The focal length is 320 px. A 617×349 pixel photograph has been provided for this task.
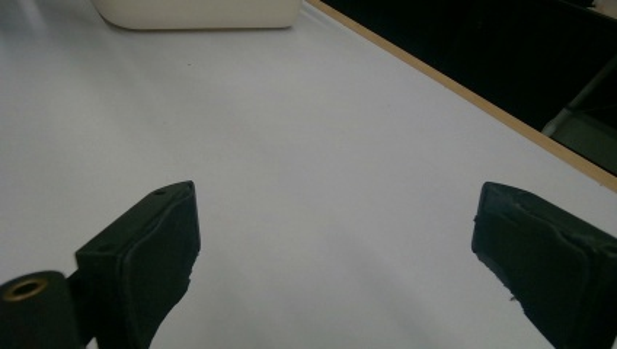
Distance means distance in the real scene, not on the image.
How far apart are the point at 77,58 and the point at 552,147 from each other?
1.768 feet

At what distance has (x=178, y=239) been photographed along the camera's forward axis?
0.261 ft

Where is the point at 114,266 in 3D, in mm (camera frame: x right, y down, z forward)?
(-35, 17, 57)

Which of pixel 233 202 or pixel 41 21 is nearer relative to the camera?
pixel 233 202

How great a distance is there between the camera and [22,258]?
0.146 meters

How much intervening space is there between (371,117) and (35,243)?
0.271 m

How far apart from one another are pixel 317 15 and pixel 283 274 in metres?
0.463

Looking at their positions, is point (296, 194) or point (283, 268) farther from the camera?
point (296, 194)

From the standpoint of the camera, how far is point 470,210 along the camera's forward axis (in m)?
0.248

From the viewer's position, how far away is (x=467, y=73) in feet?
4.768

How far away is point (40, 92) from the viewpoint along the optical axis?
9.02 inches

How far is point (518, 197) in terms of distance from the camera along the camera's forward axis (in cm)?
7.6

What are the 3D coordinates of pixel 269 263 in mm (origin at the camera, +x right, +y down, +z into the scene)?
(-21, 49, 175)

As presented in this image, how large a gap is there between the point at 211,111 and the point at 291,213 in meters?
0.119

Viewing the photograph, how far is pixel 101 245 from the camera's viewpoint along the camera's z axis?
0.061 m

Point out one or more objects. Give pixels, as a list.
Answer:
- bin [197, 13]

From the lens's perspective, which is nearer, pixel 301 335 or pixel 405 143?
pixel 301 335

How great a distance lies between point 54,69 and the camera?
252 mm
